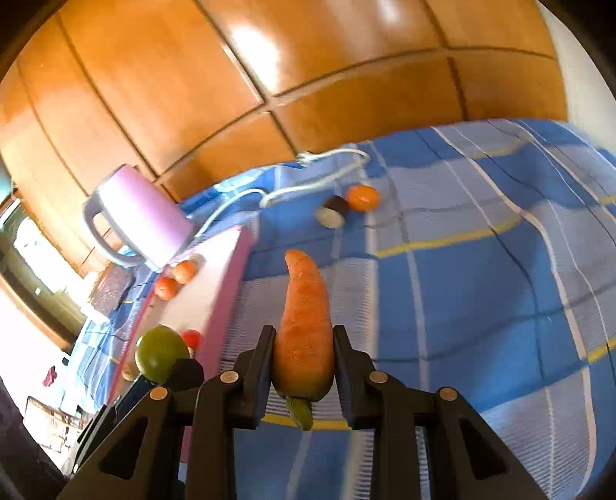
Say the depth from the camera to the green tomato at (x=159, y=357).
That's 10.2 centimetres.

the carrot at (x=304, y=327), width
It's about 2.6 centimetres across.

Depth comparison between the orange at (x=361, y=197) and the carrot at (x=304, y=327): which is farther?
The orange.

